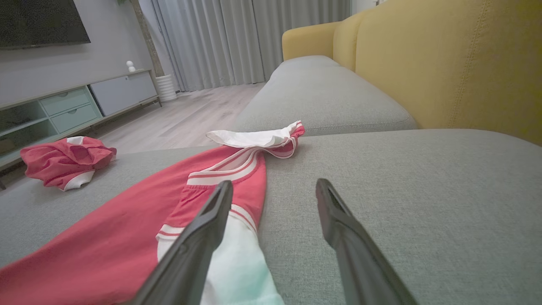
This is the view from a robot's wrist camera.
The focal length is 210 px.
Q: Can you see whether the grey sofa seat seen at (402, 191) or the surface at (159, 65) is farther from the camera? Answer in a sentence.
A: It would be the surface at (159, 65).
Q: Compared with the surface at (154, 192), is the surface at (123, 225) farther from the camera?
A: no
Q: distance camera the red-and-white jersey seen at (106, 237)
Answer in centimetres. Answer in a sentence.
A: The camera is 20.5cm from the red-and-white jersey seen at (106, 237).
Q: Distance of the red-and-white jersey seen at (106, 237) relative to the grey sofa seat seen at (402, 191) in centimetres? Tell me briefly.
A: roughly 32.1cm
